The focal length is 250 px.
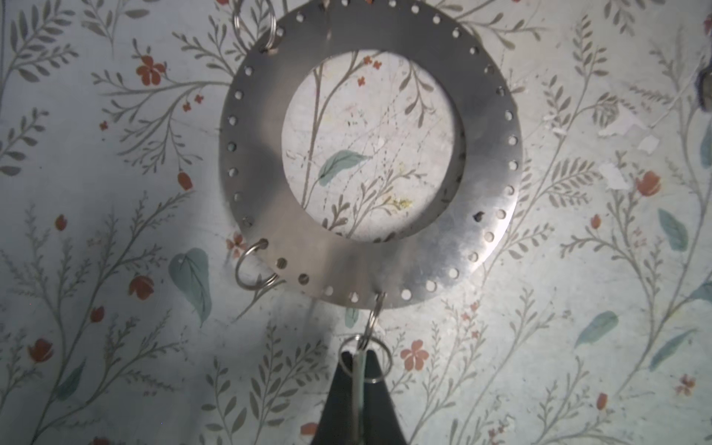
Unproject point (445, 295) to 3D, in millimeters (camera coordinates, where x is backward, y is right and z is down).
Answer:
(-125, 45, 34)

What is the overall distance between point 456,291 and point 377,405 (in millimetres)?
74

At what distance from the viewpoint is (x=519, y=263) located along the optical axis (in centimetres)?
12.6

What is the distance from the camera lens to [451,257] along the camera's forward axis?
0.398 ft

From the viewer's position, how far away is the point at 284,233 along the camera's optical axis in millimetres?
121

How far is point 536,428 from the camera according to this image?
0.13m

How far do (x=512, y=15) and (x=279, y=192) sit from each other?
14.0cm

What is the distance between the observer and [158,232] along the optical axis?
0.12 m

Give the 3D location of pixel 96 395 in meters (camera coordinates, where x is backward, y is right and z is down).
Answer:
(-0.121, -0.127, 0.079)

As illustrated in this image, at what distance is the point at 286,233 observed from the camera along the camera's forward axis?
0.396 ft

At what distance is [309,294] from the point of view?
12.3 centimetres

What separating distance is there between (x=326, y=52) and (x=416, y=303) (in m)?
0.12

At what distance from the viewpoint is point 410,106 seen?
0.402ft

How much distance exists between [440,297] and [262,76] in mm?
133

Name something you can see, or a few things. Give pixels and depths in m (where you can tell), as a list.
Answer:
- keyring (488, 153)
- pale green key tag (360, 367): 0.082 m
